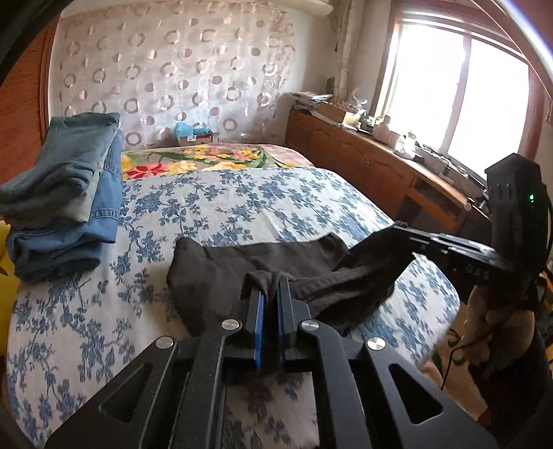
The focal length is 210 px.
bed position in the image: (241, 214)
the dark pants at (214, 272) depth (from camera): 19 centimeters
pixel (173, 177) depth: 37 centimeters
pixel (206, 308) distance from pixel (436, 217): 130 centimeters
